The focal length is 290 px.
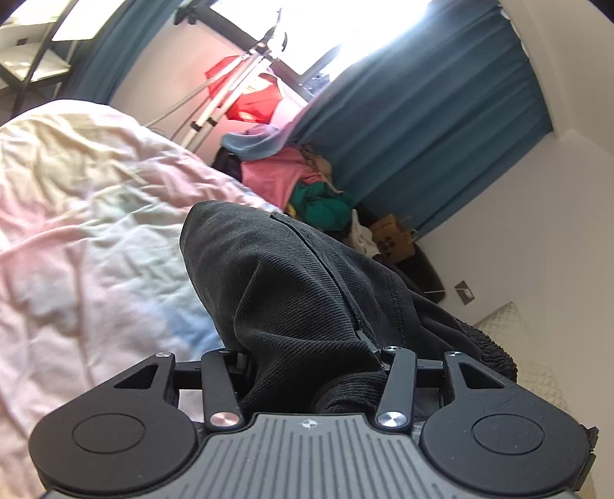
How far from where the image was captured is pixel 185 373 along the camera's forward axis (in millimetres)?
91

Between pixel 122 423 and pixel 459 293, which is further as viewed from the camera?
pixel 459 293

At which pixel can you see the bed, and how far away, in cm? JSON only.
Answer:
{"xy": [96, 230], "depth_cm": 32.7}

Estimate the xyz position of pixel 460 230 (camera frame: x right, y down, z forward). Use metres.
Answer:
(1.132, -0.272, 1.939)

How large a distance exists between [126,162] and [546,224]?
2.143 meters

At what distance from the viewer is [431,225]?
6.968ft

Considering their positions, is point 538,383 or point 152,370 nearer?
point 152,370

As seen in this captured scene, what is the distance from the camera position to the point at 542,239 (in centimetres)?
140.0

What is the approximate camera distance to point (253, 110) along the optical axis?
3.921 feet

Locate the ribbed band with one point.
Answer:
[487, 346]

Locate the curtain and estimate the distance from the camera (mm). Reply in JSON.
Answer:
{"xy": [422, 115], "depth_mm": 1529}

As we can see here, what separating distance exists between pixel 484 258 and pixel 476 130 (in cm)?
91.7

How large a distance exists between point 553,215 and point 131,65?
2747 mm

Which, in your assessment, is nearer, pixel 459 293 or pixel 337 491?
pixel 337 491

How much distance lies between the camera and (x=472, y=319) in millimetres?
1563

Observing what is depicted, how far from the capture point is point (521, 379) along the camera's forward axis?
3.669 ft

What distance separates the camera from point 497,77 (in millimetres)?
1315

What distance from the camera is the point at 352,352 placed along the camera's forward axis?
101 millimetres

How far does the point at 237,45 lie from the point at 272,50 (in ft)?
1.924

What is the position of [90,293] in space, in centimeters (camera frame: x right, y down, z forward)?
(-26.8, 3.3, 27.7)
